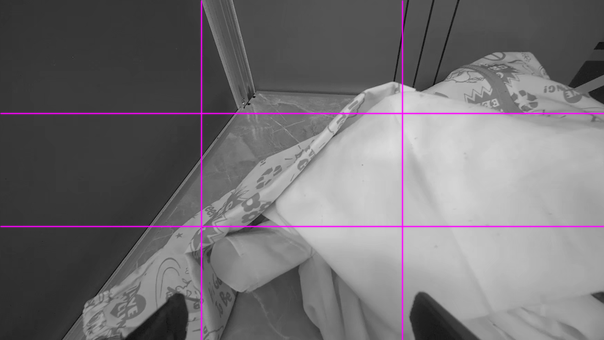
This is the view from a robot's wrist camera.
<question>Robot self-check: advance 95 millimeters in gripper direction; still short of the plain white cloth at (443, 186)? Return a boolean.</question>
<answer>false</answer>
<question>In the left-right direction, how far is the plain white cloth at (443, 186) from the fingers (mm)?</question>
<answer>right: 85</answer>
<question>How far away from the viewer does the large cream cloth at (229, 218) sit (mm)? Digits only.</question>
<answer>180</answer>
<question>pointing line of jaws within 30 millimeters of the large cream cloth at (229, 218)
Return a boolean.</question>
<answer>false</answer>
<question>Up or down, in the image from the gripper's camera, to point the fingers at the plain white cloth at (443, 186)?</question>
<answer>up</answer>
